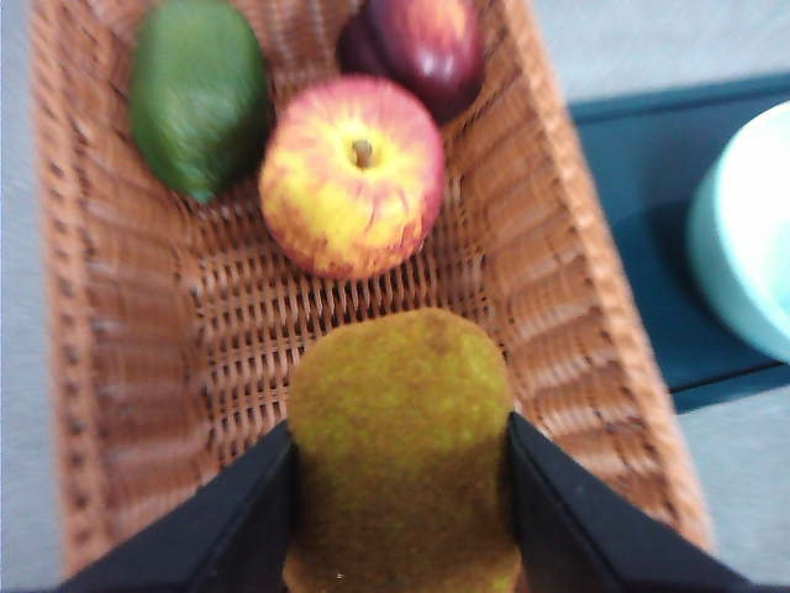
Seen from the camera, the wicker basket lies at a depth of 23 cm.
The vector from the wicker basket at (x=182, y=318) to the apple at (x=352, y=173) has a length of 10 cm.
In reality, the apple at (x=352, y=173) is 6 cm wide.
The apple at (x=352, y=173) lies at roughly 19 cm from the camera.
